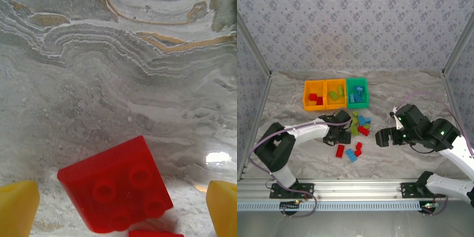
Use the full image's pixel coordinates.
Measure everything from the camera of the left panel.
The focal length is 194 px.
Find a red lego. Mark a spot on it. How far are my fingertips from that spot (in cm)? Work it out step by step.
Where the fingertips would meet: pixel (122, 191), depth ≈ 9.3 cm
Red lego: pixel (116, 185), depth ≈ 8.4 cm
Forward = object depth - fingertip depth = 8.4 - 9.3 = -0.9 cm
Right of the fingertips ≈ -0.3 cm
Down from the fingertips ≈ -0.6 cm
Distance = √(forward² + right² + down²) = √((-0.9)² + (-0.3)² + (-0.6)²) = 1.1 cm
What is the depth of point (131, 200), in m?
0.086
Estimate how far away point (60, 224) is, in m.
0.109
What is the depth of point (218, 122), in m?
0.097
